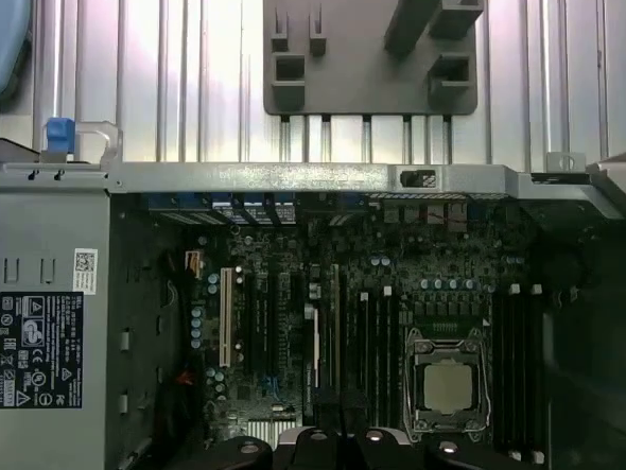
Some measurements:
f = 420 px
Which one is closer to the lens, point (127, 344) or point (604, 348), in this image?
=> Point (127, 344).
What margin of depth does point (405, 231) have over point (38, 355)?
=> About 15.9 centimeters.
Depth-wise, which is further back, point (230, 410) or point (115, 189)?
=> Point (230, 410).
